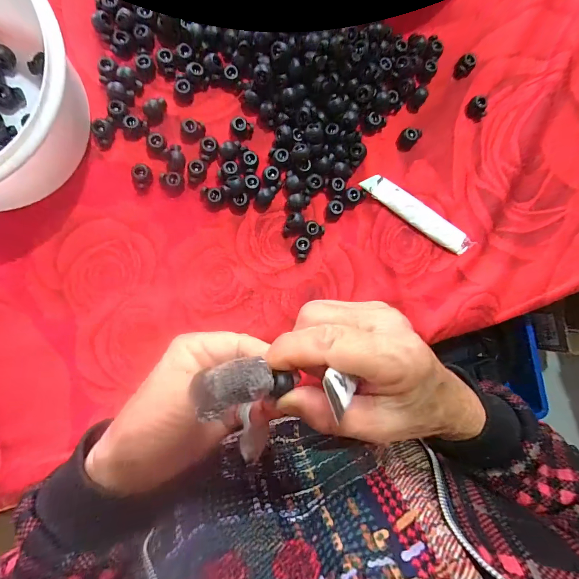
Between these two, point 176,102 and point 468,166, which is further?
point 468,166

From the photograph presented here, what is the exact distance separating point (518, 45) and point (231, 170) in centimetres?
30.1

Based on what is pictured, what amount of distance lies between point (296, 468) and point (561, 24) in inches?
18.87

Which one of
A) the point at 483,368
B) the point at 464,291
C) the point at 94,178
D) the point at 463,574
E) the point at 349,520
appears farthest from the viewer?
the point at 483,368

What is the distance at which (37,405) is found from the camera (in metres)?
0.254

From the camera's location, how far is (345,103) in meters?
0.270

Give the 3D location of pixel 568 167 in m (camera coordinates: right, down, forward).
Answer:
(0.267, -0.117, 0.311)

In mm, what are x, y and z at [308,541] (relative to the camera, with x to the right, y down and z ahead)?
(11, 141, 182)

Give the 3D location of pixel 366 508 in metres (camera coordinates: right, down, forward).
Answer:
(0.044, 0.125, 0.185)

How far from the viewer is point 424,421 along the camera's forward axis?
0.562 ft

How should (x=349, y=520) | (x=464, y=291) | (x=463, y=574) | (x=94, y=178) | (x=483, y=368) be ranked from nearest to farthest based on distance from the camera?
(x=463, y=574) → (x=349, y=520) → (x=94, y=178) → (x=464, y=291) → (x=483, y=368)

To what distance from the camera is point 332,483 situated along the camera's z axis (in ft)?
0.688

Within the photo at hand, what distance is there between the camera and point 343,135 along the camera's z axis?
27.7cm

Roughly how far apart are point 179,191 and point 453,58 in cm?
28.1

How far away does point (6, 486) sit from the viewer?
24.5 cm

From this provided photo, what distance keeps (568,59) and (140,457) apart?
1.584 ft

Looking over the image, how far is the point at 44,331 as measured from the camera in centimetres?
25.6

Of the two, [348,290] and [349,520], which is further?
[348,290]

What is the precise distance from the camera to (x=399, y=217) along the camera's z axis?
28.9 cm

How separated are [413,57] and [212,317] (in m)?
0.286

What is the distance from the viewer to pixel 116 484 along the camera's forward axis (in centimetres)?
18.7

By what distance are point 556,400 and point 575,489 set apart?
0.888 metres
